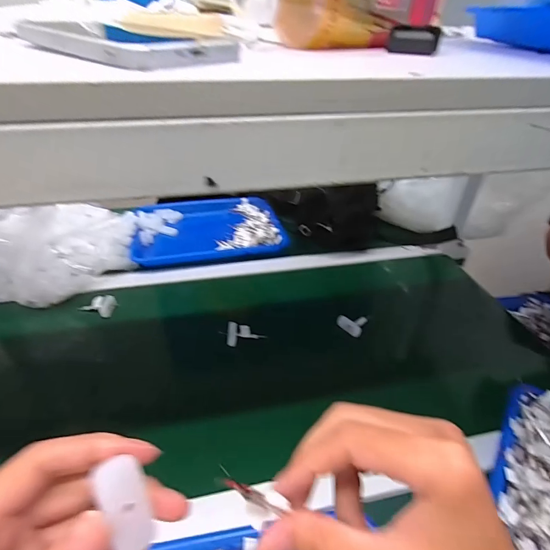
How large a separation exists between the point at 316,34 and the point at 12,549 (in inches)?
13.86

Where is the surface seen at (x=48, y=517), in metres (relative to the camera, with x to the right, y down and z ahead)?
(-0.102, 0.109, 0.166)

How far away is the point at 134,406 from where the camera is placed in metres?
0.86

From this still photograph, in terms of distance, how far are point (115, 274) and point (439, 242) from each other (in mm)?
655

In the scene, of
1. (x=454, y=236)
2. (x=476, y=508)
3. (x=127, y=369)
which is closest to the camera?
(x=476, y=508)

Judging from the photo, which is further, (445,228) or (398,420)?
(445,228)

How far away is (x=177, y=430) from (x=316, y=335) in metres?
0.32

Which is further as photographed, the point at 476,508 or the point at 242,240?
the point at 242,240

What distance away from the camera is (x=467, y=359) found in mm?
897

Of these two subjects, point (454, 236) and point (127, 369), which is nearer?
point (454, 236)

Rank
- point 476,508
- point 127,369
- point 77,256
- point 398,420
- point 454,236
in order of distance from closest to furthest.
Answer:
1. point 476,508
2. point 398,420
3. point 77,256
4. point 454,236
5. point 127,369

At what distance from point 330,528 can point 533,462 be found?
382 millimetres

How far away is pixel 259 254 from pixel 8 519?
640mm

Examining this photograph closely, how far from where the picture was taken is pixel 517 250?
2.876 feet

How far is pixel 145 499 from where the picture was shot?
0.17 metres

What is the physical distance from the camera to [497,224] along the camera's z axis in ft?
2.48

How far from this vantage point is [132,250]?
736mm

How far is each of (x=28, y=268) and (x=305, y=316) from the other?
20.15 inches

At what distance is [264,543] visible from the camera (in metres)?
0.17

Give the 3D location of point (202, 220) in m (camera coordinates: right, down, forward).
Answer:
(-0.170, -0.128, 0.869)

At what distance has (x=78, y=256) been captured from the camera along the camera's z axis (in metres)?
0.68

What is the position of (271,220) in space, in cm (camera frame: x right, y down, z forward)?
(-0.7, -12.5, 84.6)

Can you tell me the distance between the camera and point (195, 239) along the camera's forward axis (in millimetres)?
800
